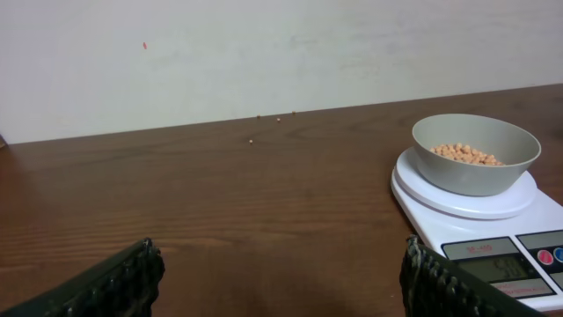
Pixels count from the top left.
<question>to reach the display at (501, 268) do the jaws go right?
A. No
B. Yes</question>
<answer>B</answer>
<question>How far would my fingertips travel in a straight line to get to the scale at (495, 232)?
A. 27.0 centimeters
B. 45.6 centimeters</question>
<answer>A</answer>
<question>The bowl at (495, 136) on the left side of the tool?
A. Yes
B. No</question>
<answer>B</answer>
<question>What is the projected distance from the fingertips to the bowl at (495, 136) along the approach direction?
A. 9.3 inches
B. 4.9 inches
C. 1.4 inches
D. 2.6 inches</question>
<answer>A</answer>
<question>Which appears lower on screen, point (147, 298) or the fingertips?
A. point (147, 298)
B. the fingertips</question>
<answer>A</answer>
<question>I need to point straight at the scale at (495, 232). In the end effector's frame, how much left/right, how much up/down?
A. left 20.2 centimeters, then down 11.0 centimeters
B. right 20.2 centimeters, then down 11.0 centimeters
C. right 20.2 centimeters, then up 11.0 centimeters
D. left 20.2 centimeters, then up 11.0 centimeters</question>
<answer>B</answer>
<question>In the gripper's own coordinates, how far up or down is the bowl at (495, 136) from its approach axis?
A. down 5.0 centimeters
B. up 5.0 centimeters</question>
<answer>A</answer>
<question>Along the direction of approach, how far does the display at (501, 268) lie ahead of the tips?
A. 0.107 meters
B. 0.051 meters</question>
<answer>A</answer>
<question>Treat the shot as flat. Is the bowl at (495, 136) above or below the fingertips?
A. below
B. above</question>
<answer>B</answer>
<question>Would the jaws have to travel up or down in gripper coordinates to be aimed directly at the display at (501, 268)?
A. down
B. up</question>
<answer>A</answer>
